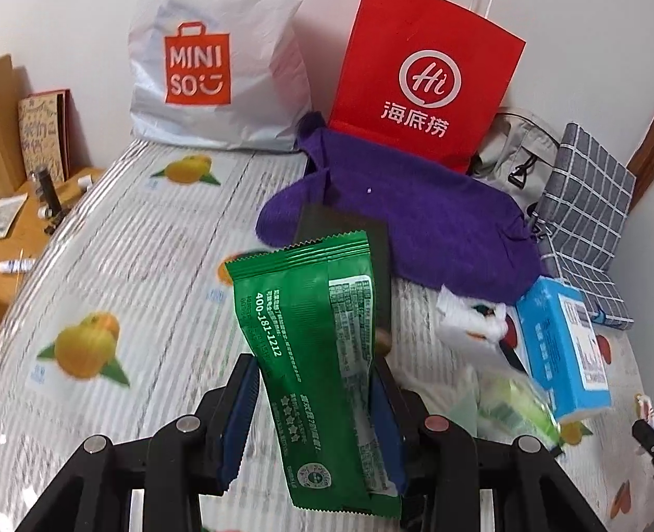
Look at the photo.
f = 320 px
For the log: distance between the spot at (311, 31) and the white MINISO bag at (217, 49)? 220 mm
For the log: distance between the purple towel at (420, 221) and the green snack packet at (316, 357)? 330 mm
For the log: distance between the red paper bag at (420, 71) and the spot at (519, 167)? 226 mm
For the log: distance between the spot at (236, 116) and the spot at (183, 60)? 96 mm
For the log: distance between the spot at (486, 498) and the spot at (583, 214)? 461 mm
Could you estimate how far the spot at (519, 167) is from the camera? 436 mm
which one closer to camera, the green snack packet at (316, 357) or the white MINISO bag at (217, 49)? the green snack packet
